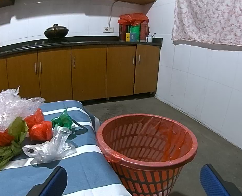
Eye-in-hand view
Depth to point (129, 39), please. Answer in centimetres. About 210.0 cm.
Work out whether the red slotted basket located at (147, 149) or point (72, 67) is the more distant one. Point (72, 67).
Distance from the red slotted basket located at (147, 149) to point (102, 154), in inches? About 10.5 in.
